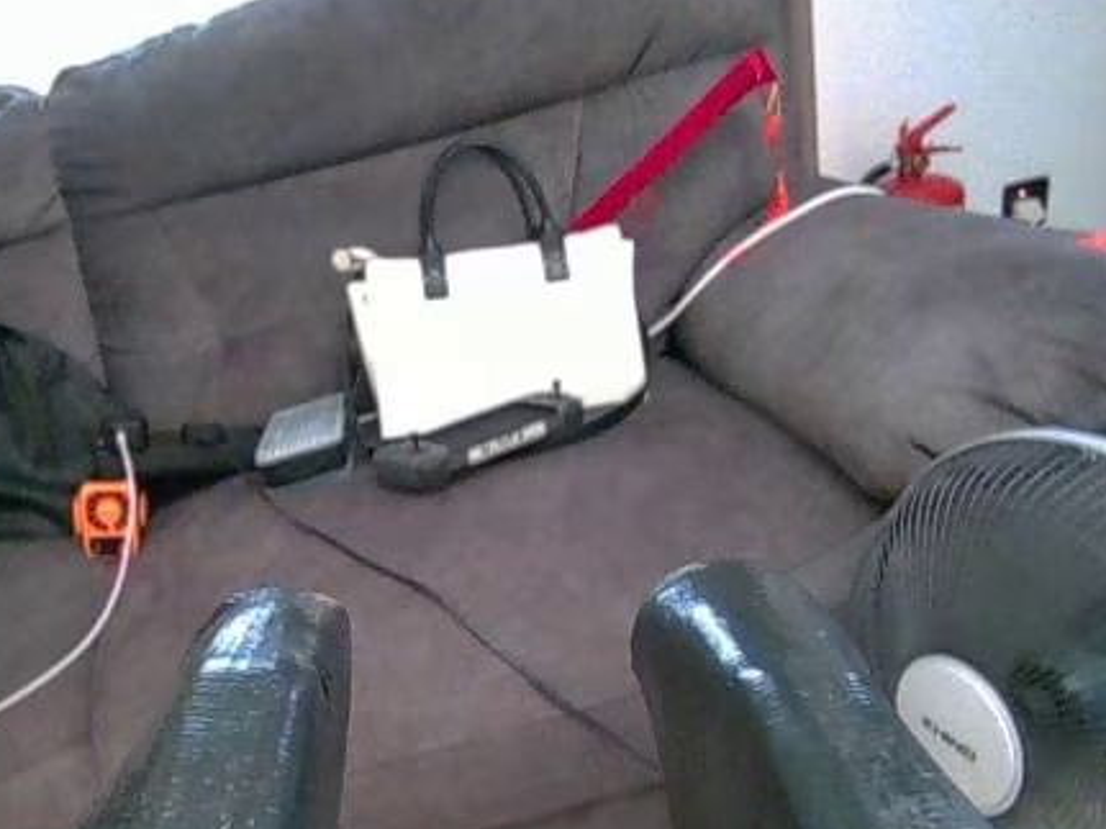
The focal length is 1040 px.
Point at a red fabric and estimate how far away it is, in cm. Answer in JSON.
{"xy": [753, 73], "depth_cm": 109.1}
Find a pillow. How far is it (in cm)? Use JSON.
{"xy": [899, 329], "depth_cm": 84.8}
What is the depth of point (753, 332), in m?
1.03
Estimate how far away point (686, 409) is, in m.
1.03
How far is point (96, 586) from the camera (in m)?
0.99
